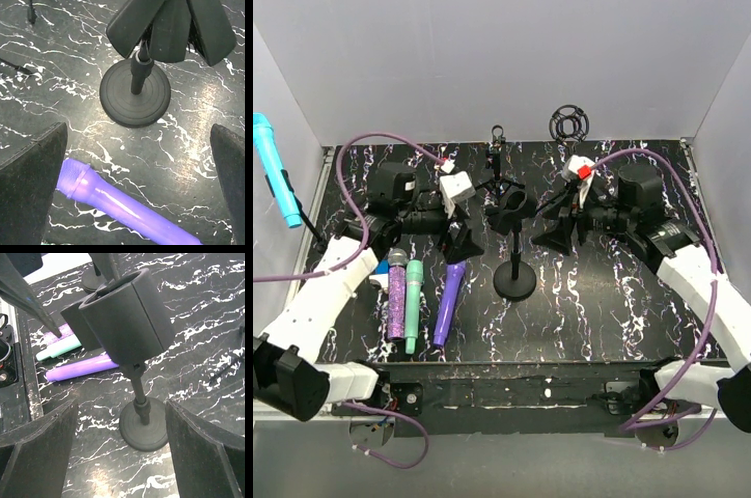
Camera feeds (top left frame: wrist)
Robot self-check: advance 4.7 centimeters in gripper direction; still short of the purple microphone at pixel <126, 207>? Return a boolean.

false

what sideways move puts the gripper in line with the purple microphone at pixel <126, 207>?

left 1.8 centimeters

